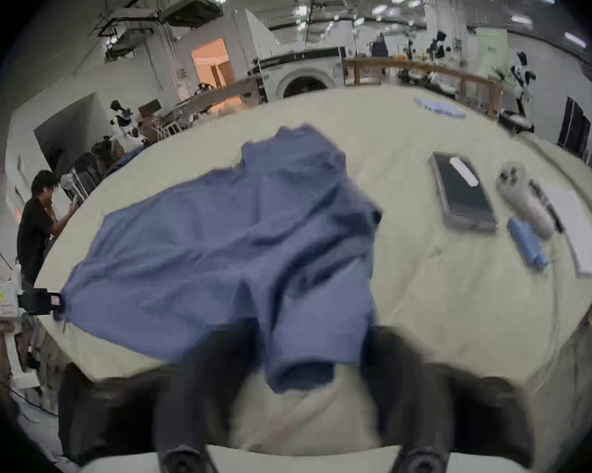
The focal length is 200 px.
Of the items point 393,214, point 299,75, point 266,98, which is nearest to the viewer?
point 393,214

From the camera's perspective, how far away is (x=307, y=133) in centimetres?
36.8

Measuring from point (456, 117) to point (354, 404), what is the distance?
733 mm

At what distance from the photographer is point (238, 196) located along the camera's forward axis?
8.08 inches

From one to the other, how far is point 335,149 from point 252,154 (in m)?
0.16

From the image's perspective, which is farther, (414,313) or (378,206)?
(378,206)

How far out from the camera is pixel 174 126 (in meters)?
3.35

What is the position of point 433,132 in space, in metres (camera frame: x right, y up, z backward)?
(0.314, 0.240, -0.332)

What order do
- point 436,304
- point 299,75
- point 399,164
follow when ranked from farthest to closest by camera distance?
1. point 299,75
2. point 399,164
3. point 436,304

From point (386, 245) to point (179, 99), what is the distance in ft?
22.08

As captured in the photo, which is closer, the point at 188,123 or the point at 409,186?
the point at 409,186

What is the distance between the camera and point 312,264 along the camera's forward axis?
0.426 feet

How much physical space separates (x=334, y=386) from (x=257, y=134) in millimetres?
549

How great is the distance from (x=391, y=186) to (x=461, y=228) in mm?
108

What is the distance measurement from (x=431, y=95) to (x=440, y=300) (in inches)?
40.29

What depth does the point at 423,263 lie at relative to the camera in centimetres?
16.2

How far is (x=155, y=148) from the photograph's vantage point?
847 millimetres

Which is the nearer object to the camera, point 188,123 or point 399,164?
point 399,164

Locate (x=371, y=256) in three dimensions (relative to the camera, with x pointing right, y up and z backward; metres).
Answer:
(0.063, -0.017, -0.155)

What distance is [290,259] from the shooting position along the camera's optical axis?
0.416 feet

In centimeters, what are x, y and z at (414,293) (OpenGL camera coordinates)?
(10.5, -5.1, -14.7)

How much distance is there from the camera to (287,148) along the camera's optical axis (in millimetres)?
337

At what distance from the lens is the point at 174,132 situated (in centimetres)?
357.2
